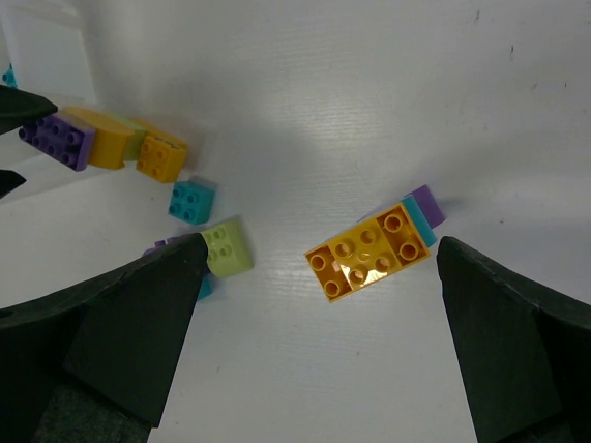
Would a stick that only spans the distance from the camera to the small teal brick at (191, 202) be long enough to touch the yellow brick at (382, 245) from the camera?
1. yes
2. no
1
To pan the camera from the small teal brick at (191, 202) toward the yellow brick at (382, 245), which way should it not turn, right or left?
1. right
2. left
2
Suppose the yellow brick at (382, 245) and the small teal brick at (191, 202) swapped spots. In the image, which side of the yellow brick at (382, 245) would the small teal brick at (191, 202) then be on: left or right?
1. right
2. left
1
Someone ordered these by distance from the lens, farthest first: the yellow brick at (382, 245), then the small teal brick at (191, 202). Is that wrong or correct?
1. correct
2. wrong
2
